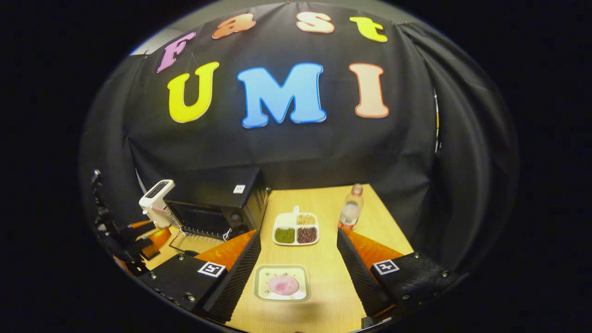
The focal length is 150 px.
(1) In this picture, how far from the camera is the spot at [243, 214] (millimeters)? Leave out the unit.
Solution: 359
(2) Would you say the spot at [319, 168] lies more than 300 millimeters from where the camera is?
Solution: yes
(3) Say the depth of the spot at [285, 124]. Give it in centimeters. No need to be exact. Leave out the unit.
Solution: 53
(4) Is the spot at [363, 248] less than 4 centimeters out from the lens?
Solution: no
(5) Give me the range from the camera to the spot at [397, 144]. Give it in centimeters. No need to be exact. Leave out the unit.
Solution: 56
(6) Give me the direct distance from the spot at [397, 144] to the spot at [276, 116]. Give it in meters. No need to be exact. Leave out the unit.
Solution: 0.55
